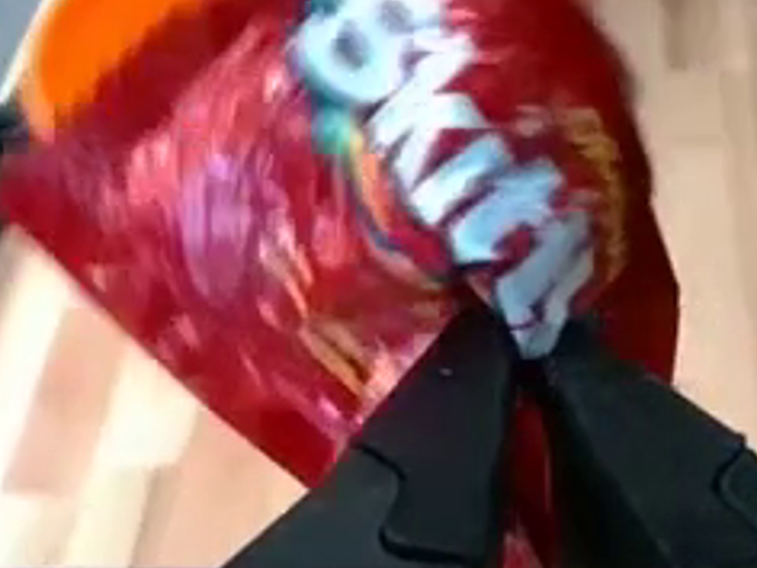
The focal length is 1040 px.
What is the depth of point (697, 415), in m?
0.08
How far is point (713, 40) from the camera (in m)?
0.57
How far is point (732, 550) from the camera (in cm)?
6.0
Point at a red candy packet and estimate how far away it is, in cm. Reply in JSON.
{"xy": [344, 162], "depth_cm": 10.2}
